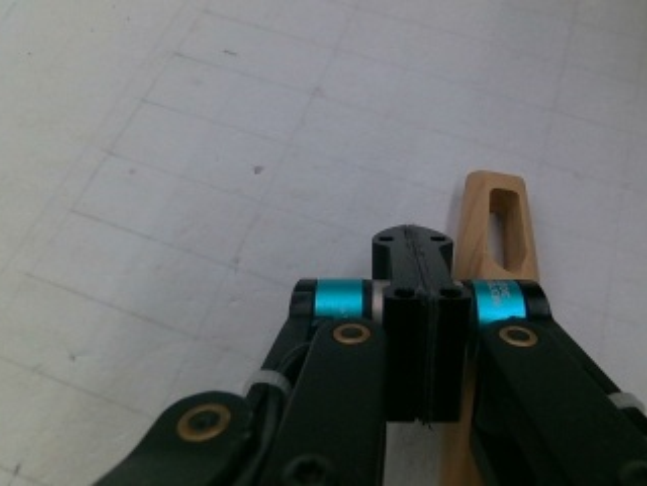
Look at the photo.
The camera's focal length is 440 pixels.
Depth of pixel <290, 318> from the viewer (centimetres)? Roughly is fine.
Pixel <290, 318> lies at roughly 8 centimetres from the camera.

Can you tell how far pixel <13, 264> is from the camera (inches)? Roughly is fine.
Seen from the camera, pixel <13, 264> lies at a depth of 5 inches.

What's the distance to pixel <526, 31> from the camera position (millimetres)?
In camera coordinates, pixel <526, 31> has a depth of 140 millimetres.

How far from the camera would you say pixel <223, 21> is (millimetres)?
The range from the camera to pixel <223, 21> is 149 millimetres.

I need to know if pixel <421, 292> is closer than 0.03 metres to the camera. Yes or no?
no

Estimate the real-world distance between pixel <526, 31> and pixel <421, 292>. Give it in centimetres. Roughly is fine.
The distance from pixel <526, 31> to pixel <421, 292> is 12 centimetres.

